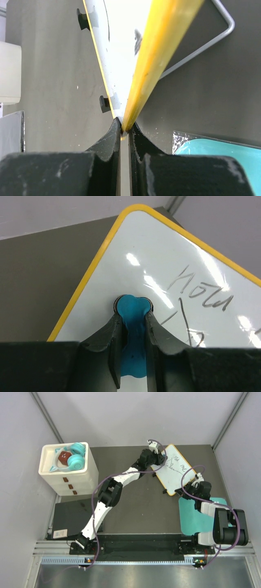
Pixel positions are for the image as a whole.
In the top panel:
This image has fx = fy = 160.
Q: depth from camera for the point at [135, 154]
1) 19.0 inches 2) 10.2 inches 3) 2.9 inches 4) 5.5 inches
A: 3
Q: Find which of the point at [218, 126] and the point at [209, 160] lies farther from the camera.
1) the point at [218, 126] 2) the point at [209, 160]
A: 1
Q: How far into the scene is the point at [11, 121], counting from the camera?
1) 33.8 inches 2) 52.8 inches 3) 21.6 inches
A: 3
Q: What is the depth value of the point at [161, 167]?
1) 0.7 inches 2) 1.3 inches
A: 2
